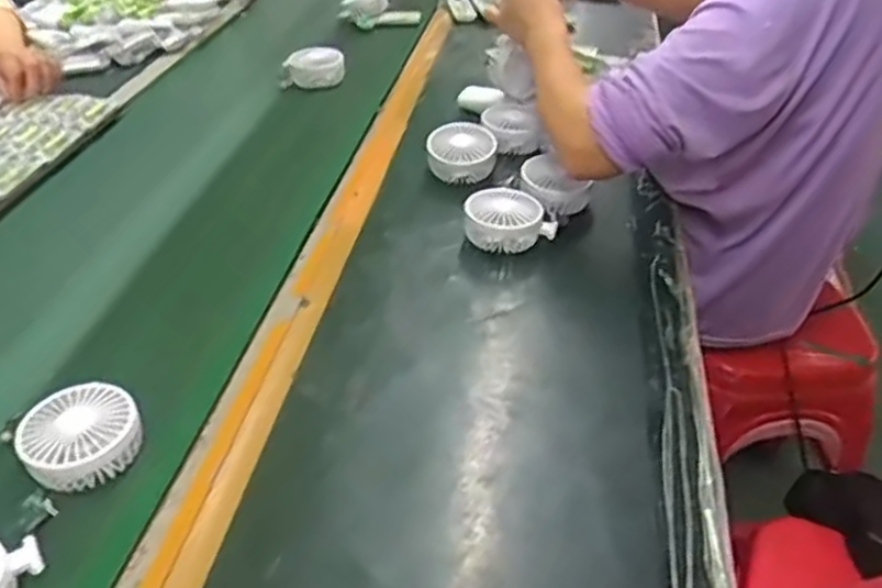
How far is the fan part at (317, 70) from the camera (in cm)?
120.6
